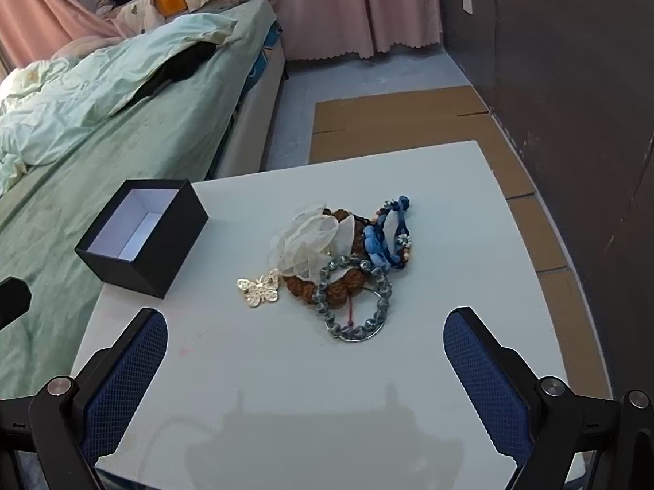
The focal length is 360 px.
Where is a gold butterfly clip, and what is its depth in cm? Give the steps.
Pixel: (258, 291)
Edges: (243, 294), (279, 284)
Apparent span = √((279 − 243)² + (294 − 284)²) = 37 px
Actual span ≈ 3.3 cm
Distance from the camera = focal length × actual span / apparent span = 360 × 3.3 / 37 = 32.1 cm
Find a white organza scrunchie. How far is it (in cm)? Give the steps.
Pixel: (315, 236)
Edges: (279, 269), (339, 221)
Apparent span = √((339 − 279)² + (269 − 221)²) = 77 px
Actual span ≈ 6.3 cm
Distance from the camera = focal length × actual span / apparent span = 360 × 6.3 / 77 = 29.5 cm
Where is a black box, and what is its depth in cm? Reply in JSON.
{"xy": [155, 229], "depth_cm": 31.3}
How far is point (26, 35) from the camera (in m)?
1.472
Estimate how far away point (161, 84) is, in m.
0.786
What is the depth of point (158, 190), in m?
0.386
